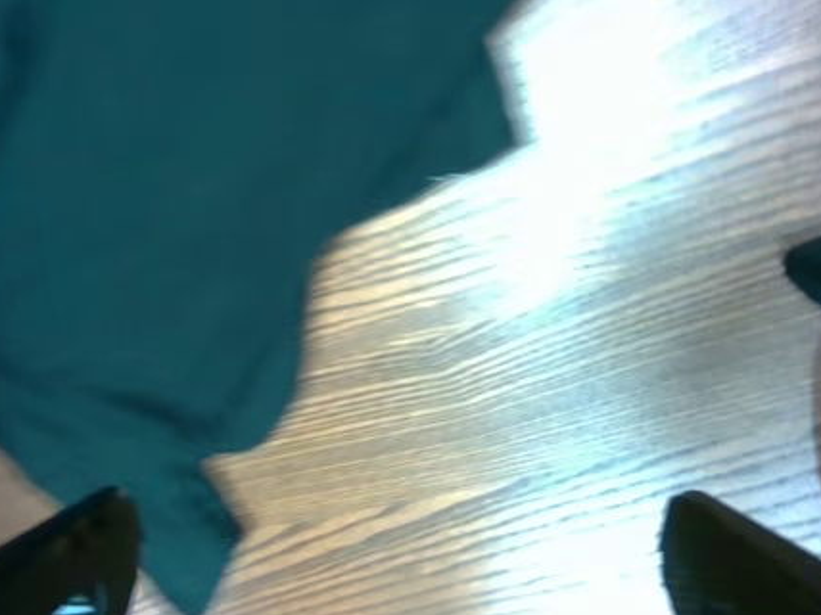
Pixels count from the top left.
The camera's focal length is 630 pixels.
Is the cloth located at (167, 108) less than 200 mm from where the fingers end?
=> No.
